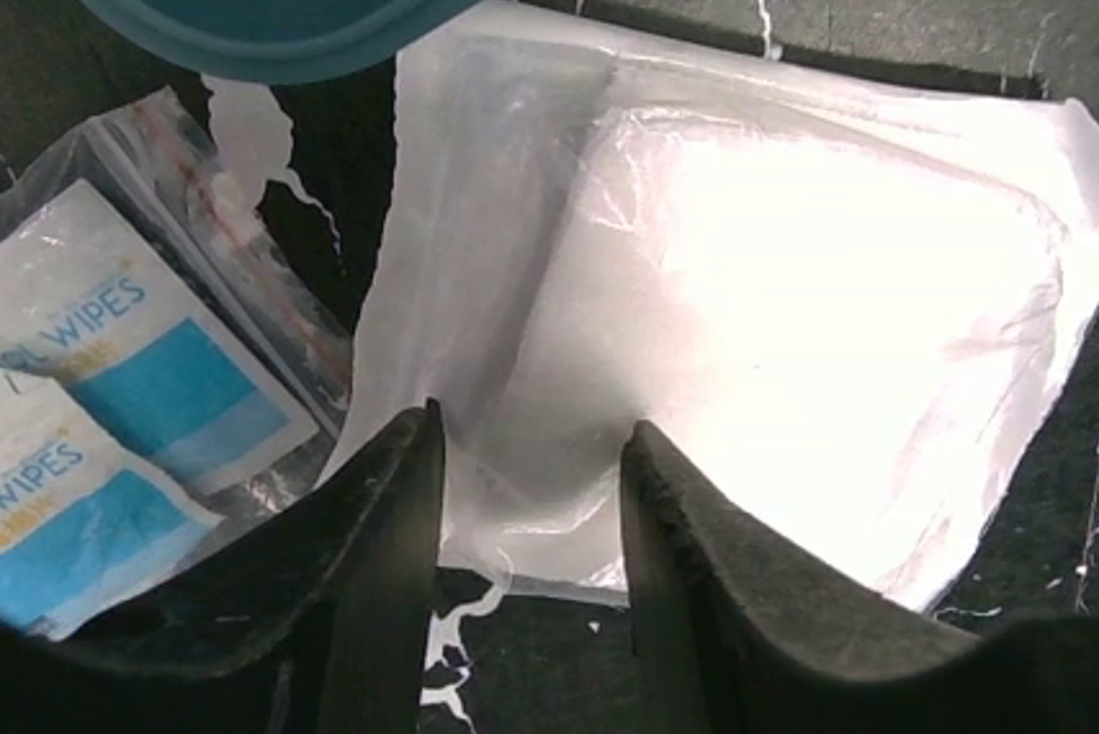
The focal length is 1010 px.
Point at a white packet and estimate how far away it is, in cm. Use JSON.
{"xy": [817, 323], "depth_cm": 14.2}
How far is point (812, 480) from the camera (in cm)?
15.7
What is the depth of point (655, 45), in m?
0.129
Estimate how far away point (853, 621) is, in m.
0.074
